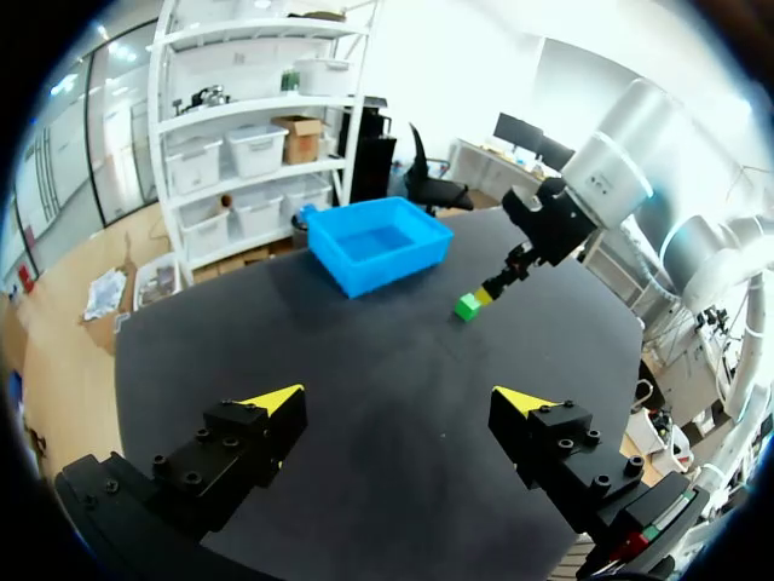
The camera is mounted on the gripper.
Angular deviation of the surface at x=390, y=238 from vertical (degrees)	87
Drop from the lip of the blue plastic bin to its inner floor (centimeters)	6.9
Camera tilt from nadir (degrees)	47
